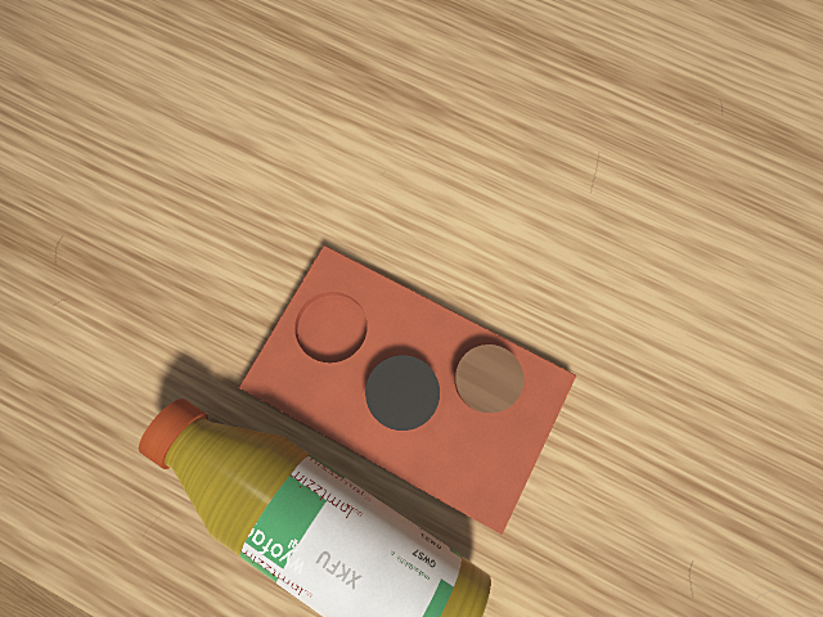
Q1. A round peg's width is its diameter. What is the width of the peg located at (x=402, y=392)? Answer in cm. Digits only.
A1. 3.7

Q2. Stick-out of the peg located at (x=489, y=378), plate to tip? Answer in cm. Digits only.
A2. 0.8

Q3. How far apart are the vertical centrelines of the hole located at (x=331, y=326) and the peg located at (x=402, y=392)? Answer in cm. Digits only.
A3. 5.1

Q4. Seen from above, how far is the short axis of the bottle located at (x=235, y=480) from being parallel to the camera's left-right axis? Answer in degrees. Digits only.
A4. 57

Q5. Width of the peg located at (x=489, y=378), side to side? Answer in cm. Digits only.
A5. 3.4

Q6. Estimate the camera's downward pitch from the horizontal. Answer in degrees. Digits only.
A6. 77

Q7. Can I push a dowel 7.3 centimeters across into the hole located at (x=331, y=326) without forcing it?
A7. no

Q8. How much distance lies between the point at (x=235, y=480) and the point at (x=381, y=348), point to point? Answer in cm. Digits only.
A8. 9.4

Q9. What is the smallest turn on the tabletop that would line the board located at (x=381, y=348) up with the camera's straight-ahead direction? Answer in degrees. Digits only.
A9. 61

